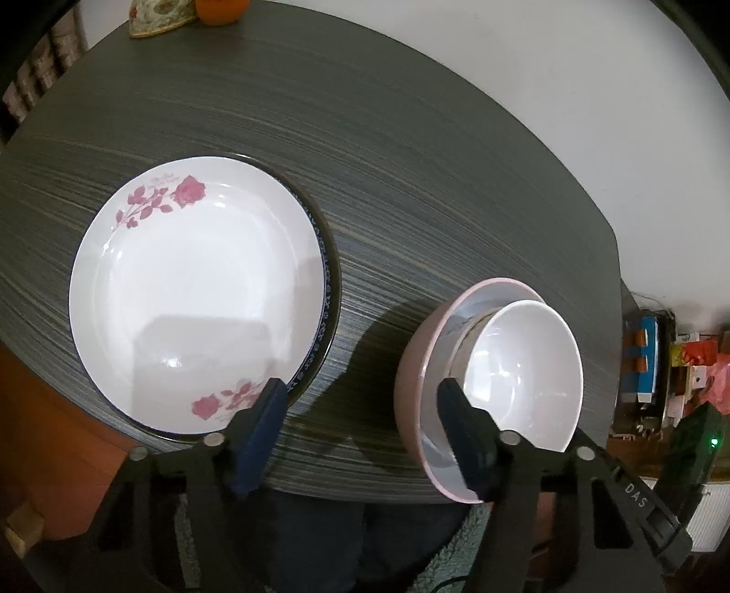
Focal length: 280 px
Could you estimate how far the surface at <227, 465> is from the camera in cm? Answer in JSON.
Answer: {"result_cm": 6.7}
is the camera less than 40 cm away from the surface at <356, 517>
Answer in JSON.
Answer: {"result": true}
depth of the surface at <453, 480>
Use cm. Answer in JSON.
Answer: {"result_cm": 14.6}
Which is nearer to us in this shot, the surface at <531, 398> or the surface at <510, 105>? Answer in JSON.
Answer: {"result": "surface at <531, 398>"}
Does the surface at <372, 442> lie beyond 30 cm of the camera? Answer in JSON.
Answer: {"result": false}
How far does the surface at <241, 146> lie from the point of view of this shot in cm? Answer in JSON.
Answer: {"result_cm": 19.1}
